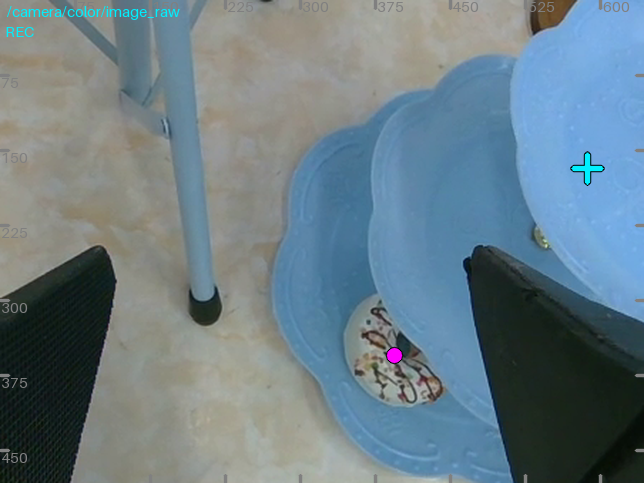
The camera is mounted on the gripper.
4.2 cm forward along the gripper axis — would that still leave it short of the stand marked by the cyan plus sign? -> yes
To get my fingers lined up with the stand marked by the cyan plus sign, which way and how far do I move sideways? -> right 10.7 cm
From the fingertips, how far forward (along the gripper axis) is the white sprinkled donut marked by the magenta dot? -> 7.1 cm
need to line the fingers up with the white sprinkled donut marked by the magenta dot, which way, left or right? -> right
